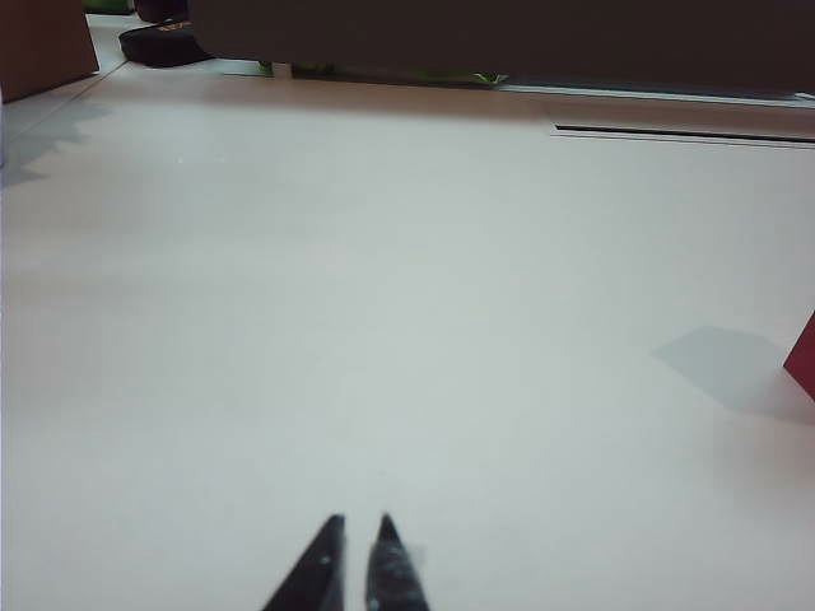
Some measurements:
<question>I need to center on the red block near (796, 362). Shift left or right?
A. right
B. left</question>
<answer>A</answer>
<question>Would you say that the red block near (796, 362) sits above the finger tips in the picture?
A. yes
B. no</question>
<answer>A</answer>
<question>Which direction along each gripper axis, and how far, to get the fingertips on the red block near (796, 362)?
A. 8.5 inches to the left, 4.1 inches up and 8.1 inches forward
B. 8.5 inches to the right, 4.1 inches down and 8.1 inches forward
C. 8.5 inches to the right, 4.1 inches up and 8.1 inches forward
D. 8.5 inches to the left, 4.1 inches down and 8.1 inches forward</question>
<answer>B</answer>
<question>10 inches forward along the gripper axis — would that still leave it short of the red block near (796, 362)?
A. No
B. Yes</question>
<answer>A</answer>
